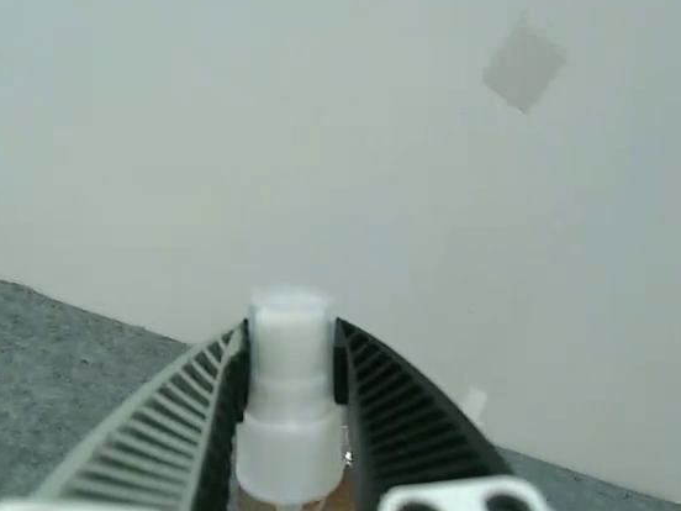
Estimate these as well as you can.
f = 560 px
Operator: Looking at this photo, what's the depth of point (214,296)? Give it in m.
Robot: ~0.510 metres.
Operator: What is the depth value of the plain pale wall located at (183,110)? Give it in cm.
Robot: ~44.1 centimetres.
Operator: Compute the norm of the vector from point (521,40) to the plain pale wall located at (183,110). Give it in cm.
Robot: ~28.5 centimetres.
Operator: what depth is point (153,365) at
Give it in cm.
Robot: ~47.0 centimetres.
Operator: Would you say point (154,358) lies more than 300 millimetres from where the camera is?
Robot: Yes.
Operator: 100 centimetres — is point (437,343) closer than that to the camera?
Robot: Yes.
